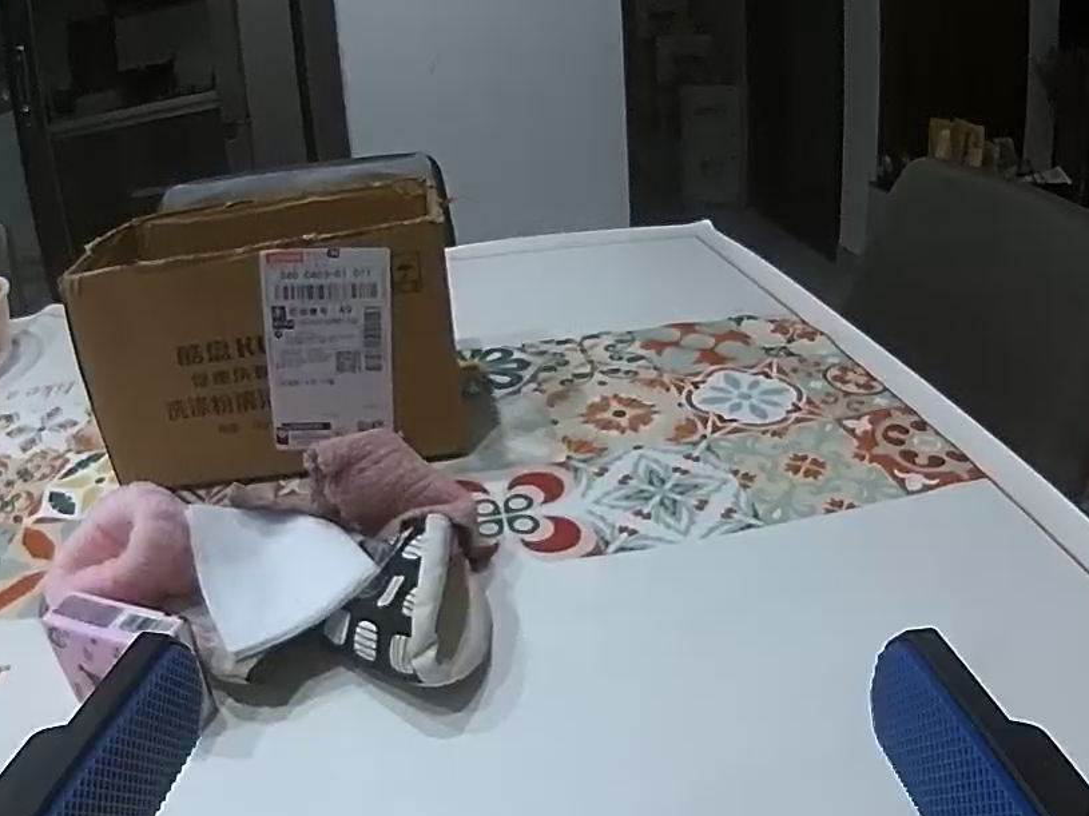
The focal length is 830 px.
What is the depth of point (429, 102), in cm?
158.8
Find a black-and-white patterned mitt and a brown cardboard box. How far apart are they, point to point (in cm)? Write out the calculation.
Black-and-white patterned mitt: pixel (414, 624), depth ≈ 30.7 cm
Brown cardboard box: pixel (162, 299), depth ≈ 43.0 cm
Gap across the image ≈ 21.7 cm
Depth gap = 43.0 − 30.7 = 12.3 cm
Straight-line distance = √(gap across the image² + depth gap²) = √(21.7² + 12.3²) = 24.9 cm
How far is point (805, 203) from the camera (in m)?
3.22
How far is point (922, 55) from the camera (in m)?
2.38
